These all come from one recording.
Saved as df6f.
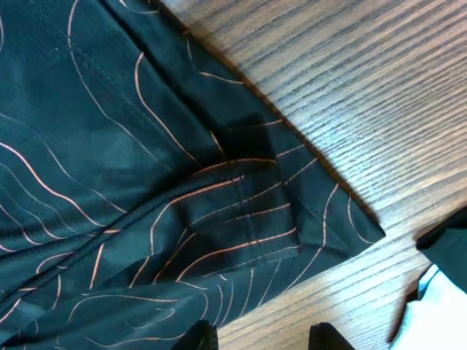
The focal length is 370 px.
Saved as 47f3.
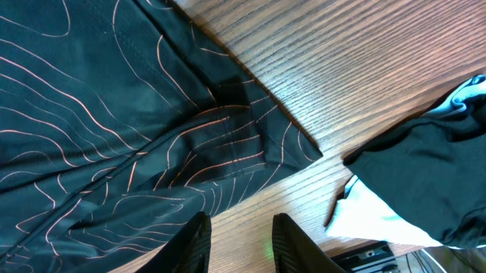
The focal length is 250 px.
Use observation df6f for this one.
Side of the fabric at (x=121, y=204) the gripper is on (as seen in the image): right
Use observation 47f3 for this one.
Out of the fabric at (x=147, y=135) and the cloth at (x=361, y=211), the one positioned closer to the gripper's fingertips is the fabric.
